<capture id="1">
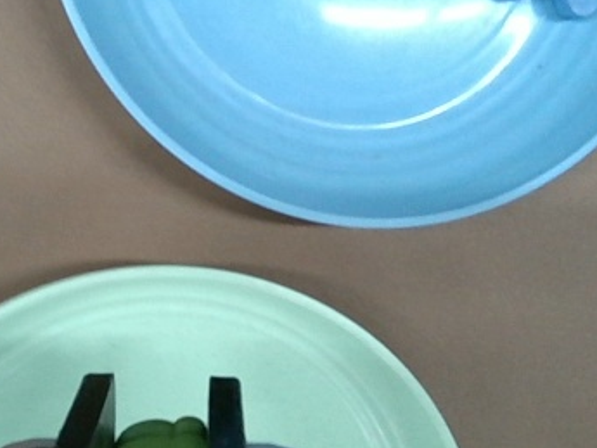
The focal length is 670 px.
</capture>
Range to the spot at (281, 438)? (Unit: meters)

0.228

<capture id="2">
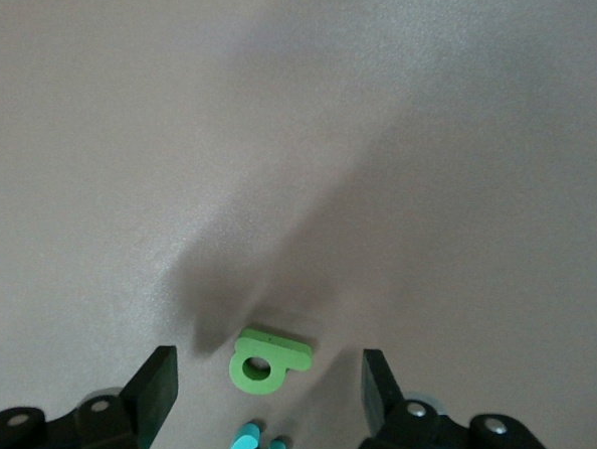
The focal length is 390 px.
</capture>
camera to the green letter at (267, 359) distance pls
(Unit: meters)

0.162

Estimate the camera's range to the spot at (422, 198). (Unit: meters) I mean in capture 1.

0.213

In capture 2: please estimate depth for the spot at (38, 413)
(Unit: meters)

0.103

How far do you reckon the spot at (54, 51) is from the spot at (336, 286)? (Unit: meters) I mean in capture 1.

0.121

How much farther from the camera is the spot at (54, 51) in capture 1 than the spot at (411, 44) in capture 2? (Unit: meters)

0.050

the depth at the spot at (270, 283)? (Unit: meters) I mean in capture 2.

0.166

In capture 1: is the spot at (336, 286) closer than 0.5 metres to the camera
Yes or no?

Yes.

